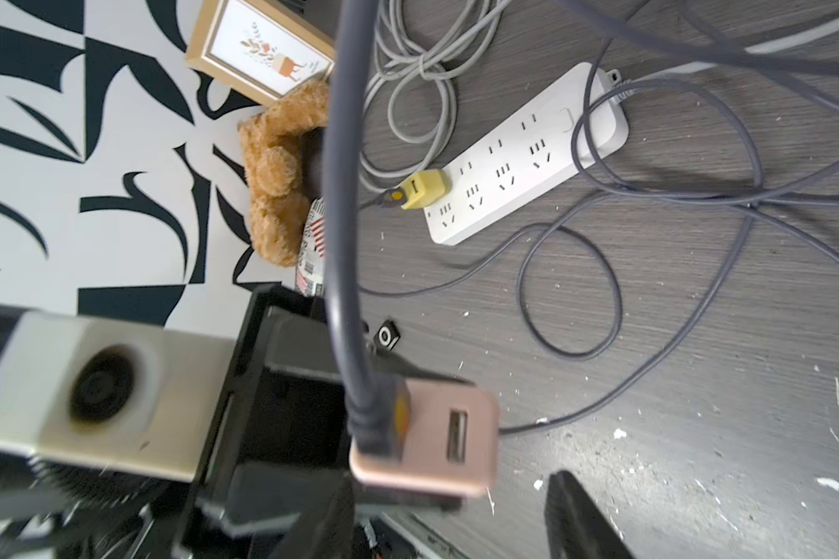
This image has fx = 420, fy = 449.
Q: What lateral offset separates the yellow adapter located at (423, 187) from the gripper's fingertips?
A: Left by 3.6 centimetres.
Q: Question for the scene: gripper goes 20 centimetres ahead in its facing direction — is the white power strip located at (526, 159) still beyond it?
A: Yes.
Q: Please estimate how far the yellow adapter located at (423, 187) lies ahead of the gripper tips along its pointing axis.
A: 34.0 centimetres.
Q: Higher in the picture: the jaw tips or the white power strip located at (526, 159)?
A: The white power strip located at (526, 159).
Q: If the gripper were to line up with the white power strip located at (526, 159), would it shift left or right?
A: Right.
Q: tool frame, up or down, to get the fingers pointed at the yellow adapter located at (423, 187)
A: Down.
